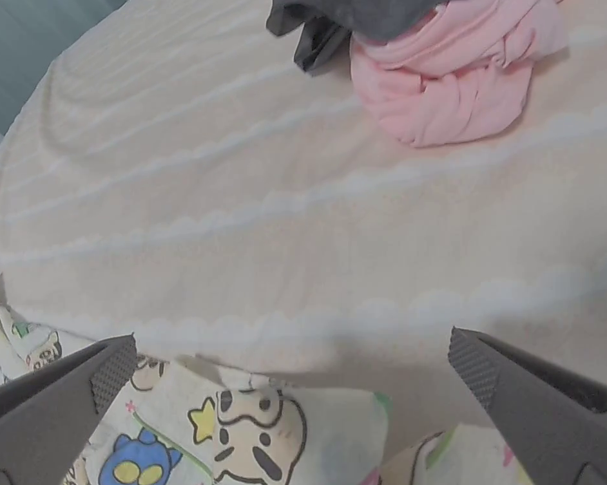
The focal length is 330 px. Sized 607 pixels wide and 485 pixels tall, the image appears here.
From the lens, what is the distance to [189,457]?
149mm

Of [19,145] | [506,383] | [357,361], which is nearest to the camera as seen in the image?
[506,383]

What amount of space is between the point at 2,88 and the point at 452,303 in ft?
8.005

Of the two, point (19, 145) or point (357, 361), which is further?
point (19, 145)

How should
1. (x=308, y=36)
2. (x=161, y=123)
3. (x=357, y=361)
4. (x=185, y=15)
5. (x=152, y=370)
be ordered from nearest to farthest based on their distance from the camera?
(x=357, y=361), (x=152, y=370), (x=308, y=36), (x=161, y=123), (x=185, y=15)

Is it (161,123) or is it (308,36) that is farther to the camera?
(161,123)

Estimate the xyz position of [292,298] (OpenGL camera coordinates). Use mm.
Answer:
(-6, -29, -174)

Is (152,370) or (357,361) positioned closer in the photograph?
(357,361)

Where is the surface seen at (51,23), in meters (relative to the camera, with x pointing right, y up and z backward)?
(-1.247, 1.014, -1.128)

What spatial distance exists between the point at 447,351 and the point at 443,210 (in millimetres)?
69

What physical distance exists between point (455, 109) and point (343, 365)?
138mm

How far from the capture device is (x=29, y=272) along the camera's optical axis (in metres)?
0.322

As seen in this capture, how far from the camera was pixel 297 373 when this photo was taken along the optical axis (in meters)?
0.156

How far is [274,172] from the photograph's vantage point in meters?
0.216

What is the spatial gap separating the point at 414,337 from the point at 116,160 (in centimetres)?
35.3

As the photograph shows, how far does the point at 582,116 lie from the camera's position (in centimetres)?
14.3

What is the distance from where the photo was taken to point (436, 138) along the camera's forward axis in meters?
0.169

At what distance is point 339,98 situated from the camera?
22.6 centimetres

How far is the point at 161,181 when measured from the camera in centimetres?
27.7

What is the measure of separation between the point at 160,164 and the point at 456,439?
300mm

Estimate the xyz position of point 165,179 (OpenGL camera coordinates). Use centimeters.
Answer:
(-12.3, 5.3, -27.6)

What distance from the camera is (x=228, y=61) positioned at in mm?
328

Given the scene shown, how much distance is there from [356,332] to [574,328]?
9.5cm
